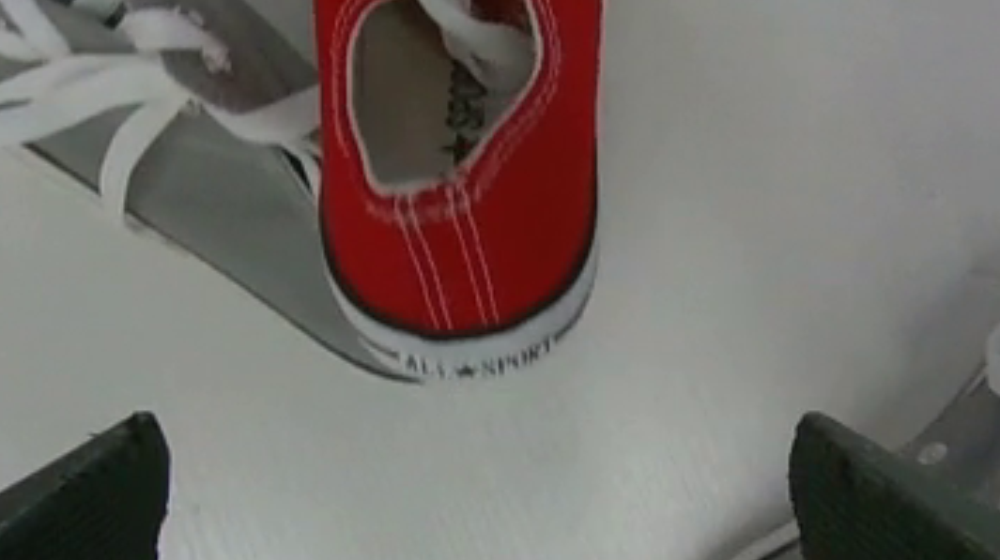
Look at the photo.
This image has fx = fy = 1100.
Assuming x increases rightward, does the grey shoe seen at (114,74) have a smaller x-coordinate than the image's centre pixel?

Yes

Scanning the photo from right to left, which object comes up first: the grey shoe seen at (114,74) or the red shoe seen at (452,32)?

The red shoe

